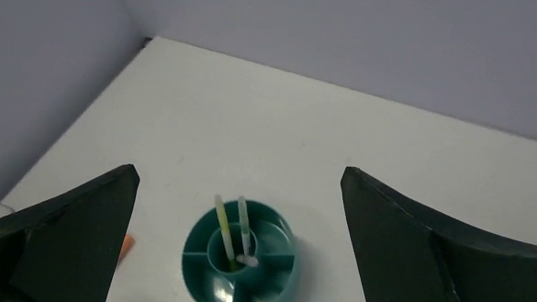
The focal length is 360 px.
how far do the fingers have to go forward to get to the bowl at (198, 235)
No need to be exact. 12 cm.
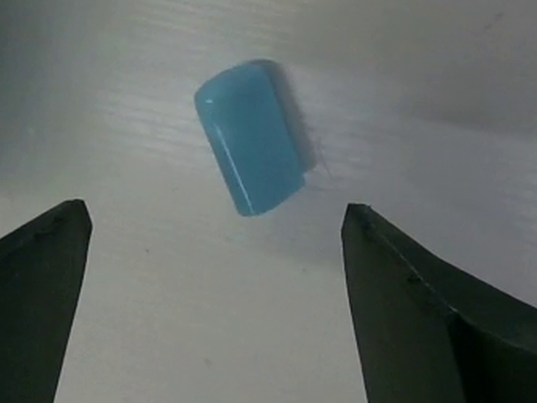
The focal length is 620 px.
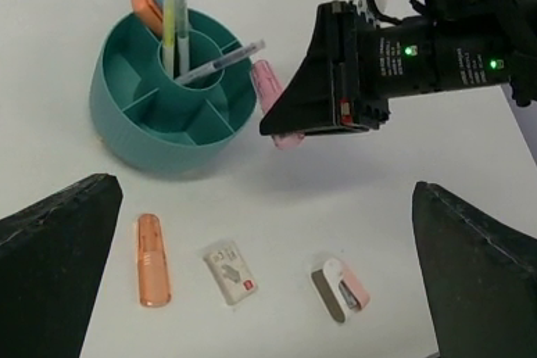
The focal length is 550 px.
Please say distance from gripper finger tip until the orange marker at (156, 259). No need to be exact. 38 cm.
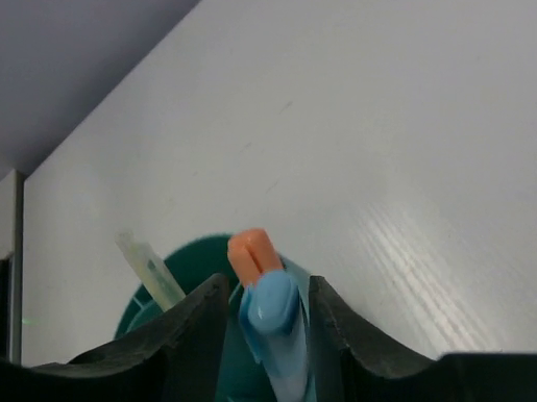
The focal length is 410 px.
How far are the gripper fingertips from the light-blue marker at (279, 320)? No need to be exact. 4 cm.
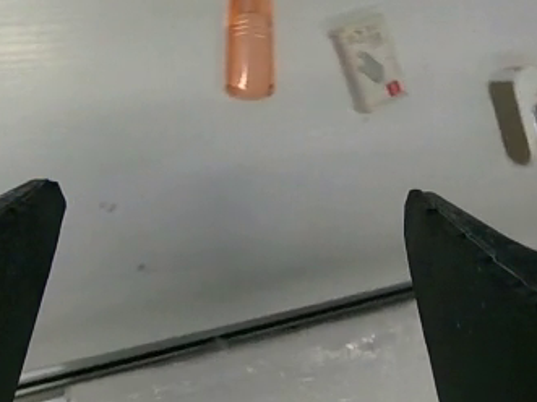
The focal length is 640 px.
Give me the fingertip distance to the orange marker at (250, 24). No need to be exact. 23 cm.
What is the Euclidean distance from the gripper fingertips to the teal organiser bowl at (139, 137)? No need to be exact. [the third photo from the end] 34 cm.
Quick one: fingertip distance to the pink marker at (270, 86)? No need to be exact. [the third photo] 33 cm.
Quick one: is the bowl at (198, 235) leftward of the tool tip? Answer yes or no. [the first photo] Yes.
